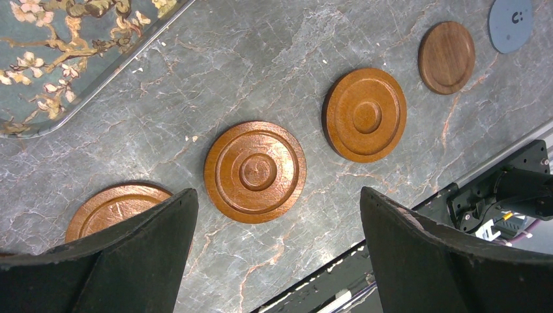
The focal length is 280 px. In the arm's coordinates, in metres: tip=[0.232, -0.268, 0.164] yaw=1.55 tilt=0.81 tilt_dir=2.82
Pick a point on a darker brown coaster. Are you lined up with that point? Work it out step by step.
Darker brown coaster: at (256, 167)
Going straight down, the gripper lands at: (235, 159)
Gap right in the picture ≈ 0.022 m
Gap up in the picture ≈ -0.011 m
Picture right, in the arm's axes = (cos(yaw), sin(yaw)) = (cos(1.55), sin(1.55)) = (0.021, 1.000)
Picture up, in the arm's axes = (-sin(yaw), cos(yaw)) = (-1.000, 0.021)
Move = gap right * picture right + gap up * picture up = 0.022 * (0.021, 1.000) + (-0.011) * (-1.000, 0.021) = (0.011, 0.022) m
New position = tip + move = (0.232, -0.268) + (0.011, 0.022) = (0.243, -0.246) m
Distance to move = sqrt(0.011^2 + 0.022^2) = 0.025 m
Lined up (within 0.02 m)? 0.025 >= 0.02, so no
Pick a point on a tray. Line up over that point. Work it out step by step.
Tray: at (72, 40)
Going straight down, the gripper lands at: (235, 159)
Gap right in the picture ≈ -0.134 m
Gap up in the picture ≈ 0.105 m
Picture right, in the arm's axes = (cos(yaw), sin(yaw)) = (cos(1.55), sin(1.55)) = (0.021, 1.000)
Picture up, in the arm's axes = (-sin(yaw), cos(yaw)) = (-1.000, 0.021)
Move = gap right * picture right + gap up * picture up = -0.134 * (0.021, 1.000) + 0.105 * (-1.000, 0.021) = (-0.108, -0.132) m
New position = tip + move = (0.232, -0.268) + (-0.108, -0.132) = (0.124, -0.400) m
Distance to move = sqrt((-0.108)^2 + (-0.132)^2) = 0.171 m
Lined up before moving (within 0.02 m)? 0.171 >= 0.02, so no
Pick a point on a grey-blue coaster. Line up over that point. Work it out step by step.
Grey-blue coaster: at (509, 19)
Going straight down, the gripper lands at: (235, 159)
Gap right in the picture ≈ 0.380 m
Gap up in the picture ≈ 0.177 m
Picture right, in the arm's axes = (cos(yaw), sin(yaw)) = (cos(1.55), sin(1.55)) = (0.021, 1.000)
Picture up, in the arm's axes = (-sin(yaw), cos(yaw)) = (-1.000, 0.021)
Move = gap right * picture right + gap up * picture up = 0.380 * (0.021, 1.000) + 0.177 * (-1.000, 0.021) = (-0.169, 0.384) m
New position = tip + move = (0.232, -0.268) + (-0.169, 0.384) = (0.063, 0.116) m
Distance to move = sqrt((-0.169)^2 + 0.384^2) = 0.420 m
Lined up before moving (within 0.02 m)? 0.420 >= 0.02, so no
